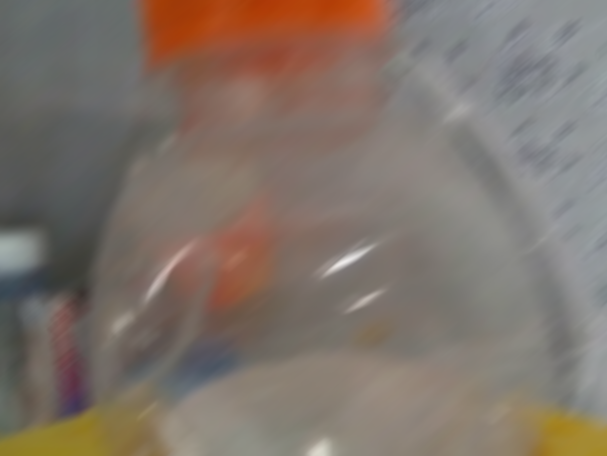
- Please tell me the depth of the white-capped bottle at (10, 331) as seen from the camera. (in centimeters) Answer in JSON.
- {"value_cm": 23.3}
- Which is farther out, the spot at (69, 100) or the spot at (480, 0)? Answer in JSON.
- {"value": "spot at (480, 0)"}
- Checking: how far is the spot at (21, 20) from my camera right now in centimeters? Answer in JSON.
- {"value_cm": 17.8}
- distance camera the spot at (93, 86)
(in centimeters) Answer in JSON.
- {"value_cm": 21.5}
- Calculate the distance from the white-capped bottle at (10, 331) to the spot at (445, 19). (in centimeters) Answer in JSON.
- {"value_cm": 38.2}
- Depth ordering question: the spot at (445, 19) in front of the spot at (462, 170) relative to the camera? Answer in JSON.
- {"value": false}
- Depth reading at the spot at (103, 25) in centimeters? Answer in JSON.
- {"value_cm": 19.3}
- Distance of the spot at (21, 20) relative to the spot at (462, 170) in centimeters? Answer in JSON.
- {"value_cm": 16.7}
